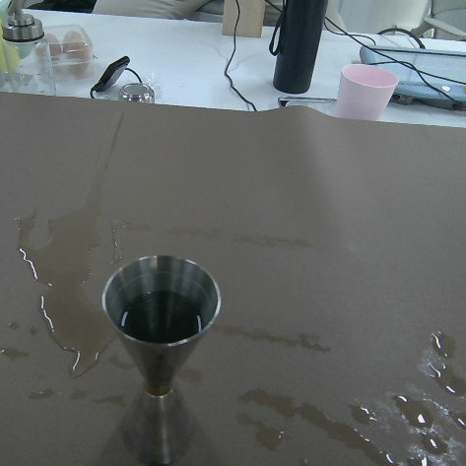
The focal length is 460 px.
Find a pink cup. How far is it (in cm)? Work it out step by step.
Position in the image: (367, 86)
Edges: (339, 88), (390, 96)
Span in the image = sqrt((390 - 339)^2 + (96 - 88)^2) = 52 px
Actual span: about 6.6 cm
Depth = focal length * actual span / span in the image = 460 * 6.6 / 52 = 58.4 cm
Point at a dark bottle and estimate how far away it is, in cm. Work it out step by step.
Position in the image: (301, 18)
Edges: (279, 37), (318, 45)
Span in the image = sqrt((318 - 279)^2 + (45 - 37)^2) = 40 px
Actual span: about 6.9 cm
Depth = focal length * actual span / span in the image = 460 * 6.9 / 40 = 79.3 cm
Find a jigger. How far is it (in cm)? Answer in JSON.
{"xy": [162, 299], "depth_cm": 20.6}
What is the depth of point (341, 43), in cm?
107.4
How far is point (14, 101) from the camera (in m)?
0.56
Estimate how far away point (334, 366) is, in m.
0.30
